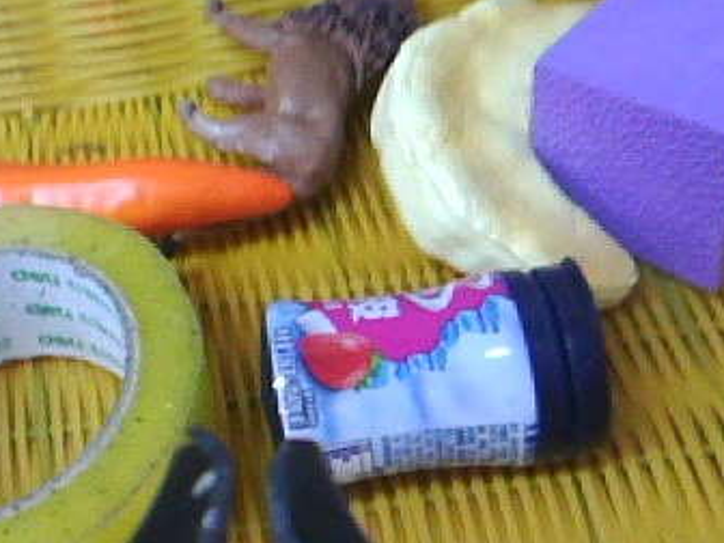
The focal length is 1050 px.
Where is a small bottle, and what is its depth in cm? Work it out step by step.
Position in the image: (481, 369)
Endpoints: (268, 402), (604, 353)
Apparent span = √((604 - 268)² + (402 - 353)²) = 340 px
Actual span ≈ 7.7 cm
Depth = focal length · actual span / apparent span = 1050 · 7.7 / 340 = 23.8 cm
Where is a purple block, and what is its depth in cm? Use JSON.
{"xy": [688, 100], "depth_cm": 26.7}
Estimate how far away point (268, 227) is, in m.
0.342
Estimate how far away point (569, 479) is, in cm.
26.7
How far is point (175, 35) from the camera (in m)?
0.388
